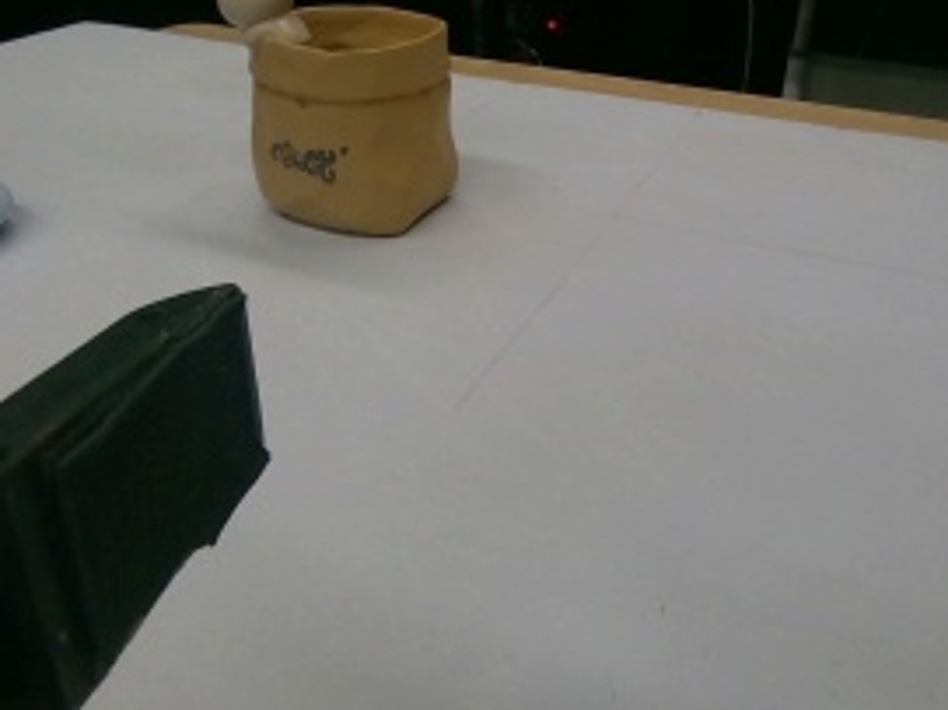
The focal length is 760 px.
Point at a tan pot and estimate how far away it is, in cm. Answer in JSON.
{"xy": [351, 127], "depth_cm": 28.6}
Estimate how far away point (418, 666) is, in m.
0.157
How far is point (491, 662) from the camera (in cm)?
15.8
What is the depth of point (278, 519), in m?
0.189
